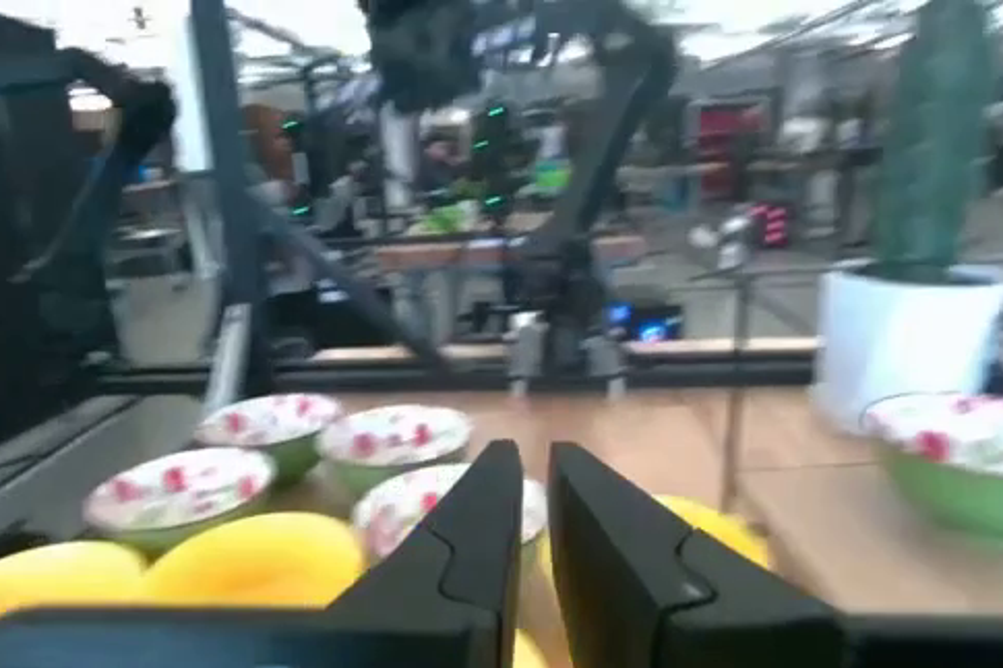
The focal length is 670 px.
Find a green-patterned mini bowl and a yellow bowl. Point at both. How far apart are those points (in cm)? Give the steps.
Green-patterned mini bowl: at (389, 441), depth ≈ 56.3 cm
Yellow bowl: at (278, 559), depth ≈ 42.8 cm
Gap across the image ≈ 8.4 cm
Depth gap = 56.3 − 42.8 = 13.5 cm
Straight-line distance = √(gap across the image² + depth gap²) = √(8.4² + 13.5²) = 15.9 cm
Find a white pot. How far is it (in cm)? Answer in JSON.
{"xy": [904, 331], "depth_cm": 54.3}
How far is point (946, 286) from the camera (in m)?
0.55
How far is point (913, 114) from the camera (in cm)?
53.3
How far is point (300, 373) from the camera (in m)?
0.80
